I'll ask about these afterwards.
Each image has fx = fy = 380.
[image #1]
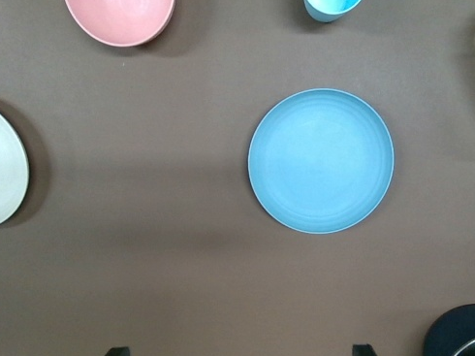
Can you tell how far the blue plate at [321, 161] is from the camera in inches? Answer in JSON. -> {"result_in": 21.1}
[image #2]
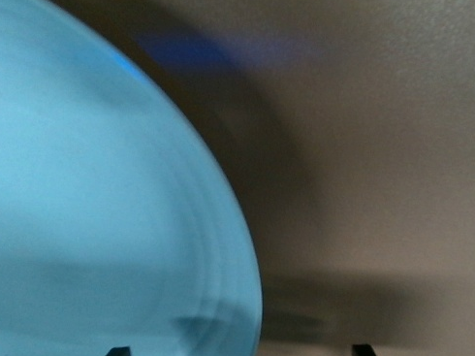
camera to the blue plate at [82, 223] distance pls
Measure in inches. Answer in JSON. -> {"result_in": 5.6}
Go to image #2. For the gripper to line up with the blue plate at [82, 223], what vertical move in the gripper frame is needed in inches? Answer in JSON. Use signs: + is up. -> {"up_in": 2.3}
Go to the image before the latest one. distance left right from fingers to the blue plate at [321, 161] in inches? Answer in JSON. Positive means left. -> {"left_in": -3.6}
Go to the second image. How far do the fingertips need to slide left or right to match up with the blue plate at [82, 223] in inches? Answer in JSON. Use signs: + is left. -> {"left_in": 2.3}
